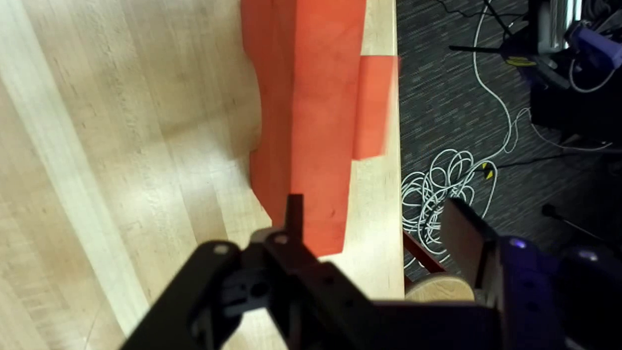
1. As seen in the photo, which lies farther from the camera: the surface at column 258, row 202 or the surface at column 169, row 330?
the surface at column 258, row 202
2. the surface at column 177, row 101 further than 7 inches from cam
yes
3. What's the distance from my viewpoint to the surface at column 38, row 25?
8.7 inches
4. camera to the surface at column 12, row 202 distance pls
9.9 inches
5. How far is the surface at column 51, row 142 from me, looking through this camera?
9.7 inches
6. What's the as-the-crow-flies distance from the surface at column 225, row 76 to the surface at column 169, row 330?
8.7 inches
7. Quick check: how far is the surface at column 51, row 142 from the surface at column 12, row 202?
2.0 inches
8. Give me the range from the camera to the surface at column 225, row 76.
10.7 inches
